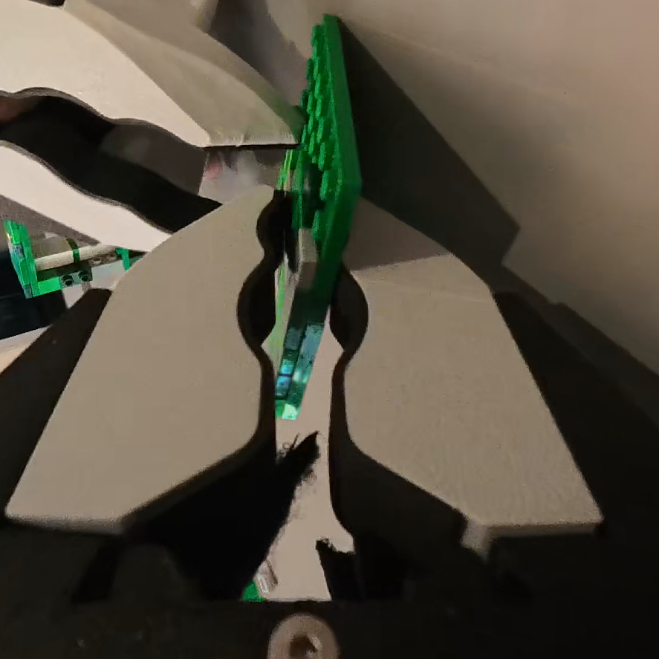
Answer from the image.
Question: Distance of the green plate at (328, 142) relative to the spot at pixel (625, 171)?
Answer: 0.045 m.

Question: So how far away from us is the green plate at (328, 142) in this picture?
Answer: 0.096 m.

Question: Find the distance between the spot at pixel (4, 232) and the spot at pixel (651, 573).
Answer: 4.325 m.

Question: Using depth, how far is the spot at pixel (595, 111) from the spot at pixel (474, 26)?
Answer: 0.027 m.

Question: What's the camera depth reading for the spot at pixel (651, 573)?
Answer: 0.066 m.

